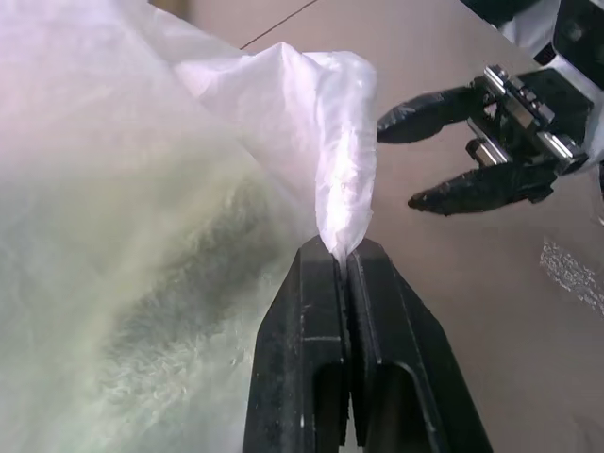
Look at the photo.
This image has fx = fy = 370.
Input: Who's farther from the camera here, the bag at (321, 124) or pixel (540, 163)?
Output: pixel (540, 163)
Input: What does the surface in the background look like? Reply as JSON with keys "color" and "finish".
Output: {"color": "greyish beige", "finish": "smooth"}
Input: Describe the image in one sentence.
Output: A black gripper pinches the edge of a translucent white plastic bag with something greenish and fuzzy-looking showing through it, while a second robot gripper with dark fingers is open nearby over a greyish-beige surface.
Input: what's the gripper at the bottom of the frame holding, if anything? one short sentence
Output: It's pinching a gathered edge of thin white plastic.
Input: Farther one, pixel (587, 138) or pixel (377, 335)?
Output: pixel (587, 138)
